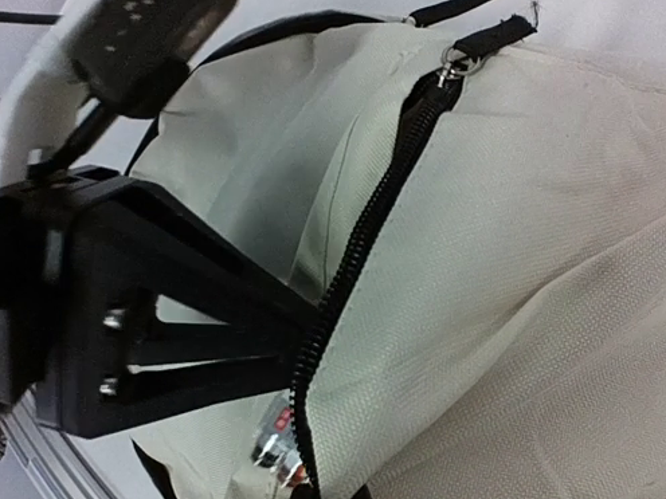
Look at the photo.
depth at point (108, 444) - 37.5 centimetres
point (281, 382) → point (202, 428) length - 8.1 centimetres
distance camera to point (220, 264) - 13.2 centimetres
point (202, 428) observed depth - 19.6 centimetres
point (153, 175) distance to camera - 26.0 centimetres
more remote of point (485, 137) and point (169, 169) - point (169, 169)
